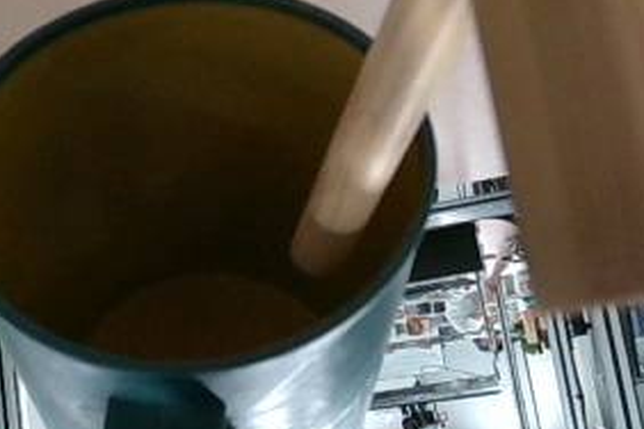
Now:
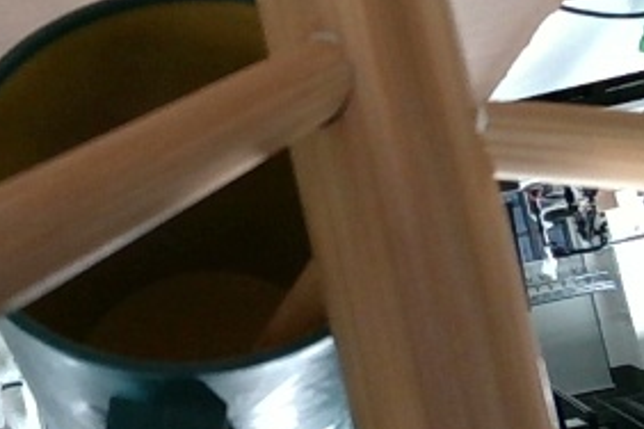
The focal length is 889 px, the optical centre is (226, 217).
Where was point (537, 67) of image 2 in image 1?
out of view
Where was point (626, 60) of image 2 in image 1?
out of view
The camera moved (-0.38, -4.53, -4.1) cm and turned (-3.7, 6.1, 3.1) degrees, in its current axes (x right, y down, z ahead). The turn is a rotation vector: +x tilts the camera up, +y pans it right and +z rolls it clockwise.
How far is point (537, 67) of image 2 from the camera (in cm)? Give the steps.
Match in image 1: out of view, so can't triangulate
Estimated depth: about 138.6 cm
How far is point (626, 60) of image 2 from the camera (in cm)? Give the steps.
Match in image 1: out of view, so can't triangulate
Estimated depth: about 149.3 cm
